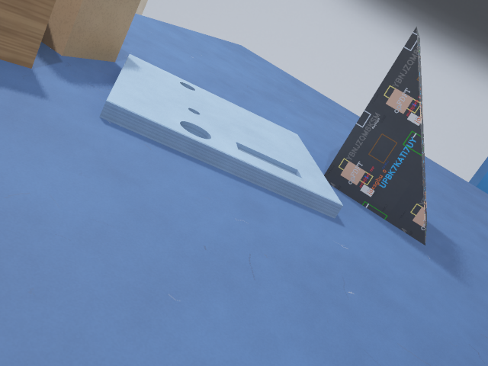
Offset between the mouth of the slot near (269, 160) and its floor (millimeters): 3
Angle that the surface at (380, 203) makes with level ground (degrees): 90
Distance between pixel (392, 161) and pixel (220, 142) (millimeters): 132
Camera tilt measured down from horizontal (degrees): 19
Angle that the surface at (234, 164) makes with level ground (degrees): 90
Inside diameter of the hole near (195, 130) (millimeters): 20
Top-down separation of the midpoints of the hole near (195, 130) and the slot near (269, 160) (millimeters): 50
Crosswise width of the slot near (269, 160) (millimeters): 13
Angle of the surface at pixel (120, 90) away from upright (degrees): 90
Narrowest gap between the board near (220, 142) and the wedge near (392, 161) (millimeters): 12
